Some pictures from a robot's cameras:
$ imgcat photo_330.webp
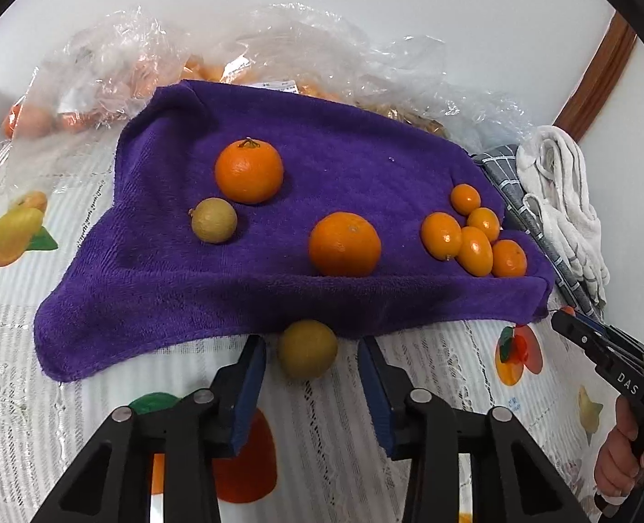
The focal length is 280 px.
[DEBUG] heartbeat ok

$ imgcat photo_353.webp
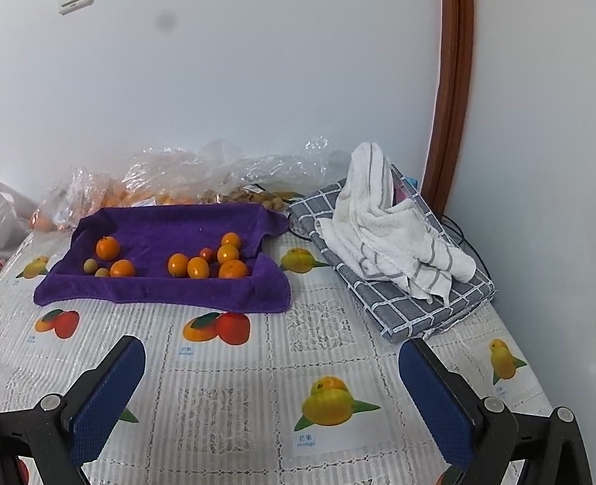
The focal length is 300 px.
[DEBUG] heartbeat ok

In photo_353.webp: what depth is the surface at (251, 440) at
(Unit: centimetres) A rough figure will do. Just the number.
23
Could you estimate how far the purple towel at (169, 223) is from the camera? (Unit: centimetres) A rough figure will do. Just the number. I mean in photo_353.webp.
52
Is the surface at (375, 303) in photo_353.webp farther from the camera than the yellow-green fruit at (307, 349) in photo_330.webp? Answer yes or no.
yes
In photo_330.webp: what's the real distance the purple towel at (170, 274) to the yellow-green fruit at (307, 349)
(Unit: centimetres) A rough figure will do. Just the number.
6
